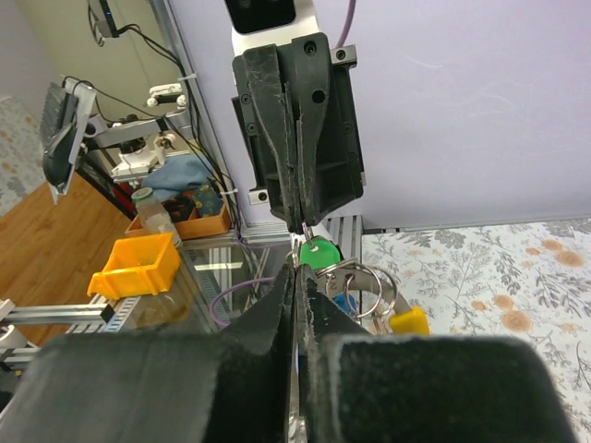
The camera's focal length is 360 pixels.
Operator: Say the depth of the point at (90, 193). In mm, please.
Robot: Along the camera's viewing axis, the point at (90, 193) is 2349 mm out.
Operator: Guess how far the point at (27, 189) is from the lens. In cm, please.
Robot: The depth of the point at (27, 189) is 202.9 cm.
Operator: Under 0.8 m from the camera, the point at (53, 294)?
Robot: no
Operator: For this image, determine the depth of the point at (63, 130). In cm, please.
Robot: From the viewpoint of this photo, the point at (63, 130) is 56.2 cm away.
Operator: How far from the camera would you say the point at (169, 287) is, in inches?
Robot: From the lens, the point at (169, 287) is about 30.1 in away.
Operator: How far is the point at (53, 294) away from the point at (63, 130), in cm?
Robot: From the point at (53, 294) to the point at (63, 130) it is 162.5 cm.
